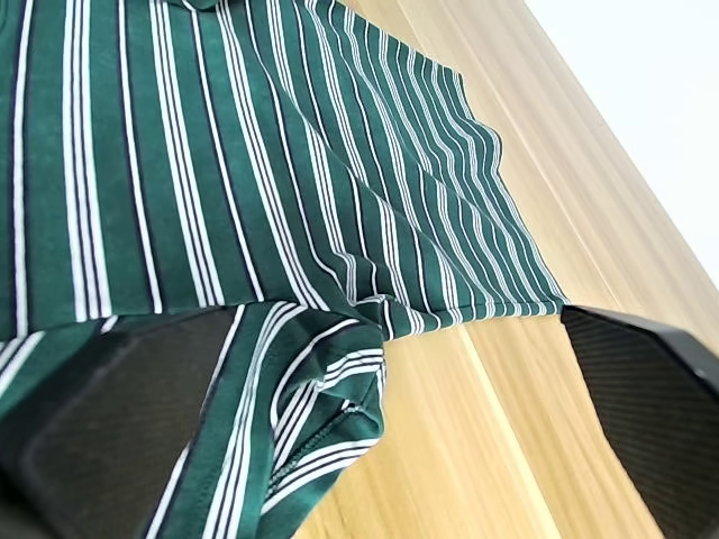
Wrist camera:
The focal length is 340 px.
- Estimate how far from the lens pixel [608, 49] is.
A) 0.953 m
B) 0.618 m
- B
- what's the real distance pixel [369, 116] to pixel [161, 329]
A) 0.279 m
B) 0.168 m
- A
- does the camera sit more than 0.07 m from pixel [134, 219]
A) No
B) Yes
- B
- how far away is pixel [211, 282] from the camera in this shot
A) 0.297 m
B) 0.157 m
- B
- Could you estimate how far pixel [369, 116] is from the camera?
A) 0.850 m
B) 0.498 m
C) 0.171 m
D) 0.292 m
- D
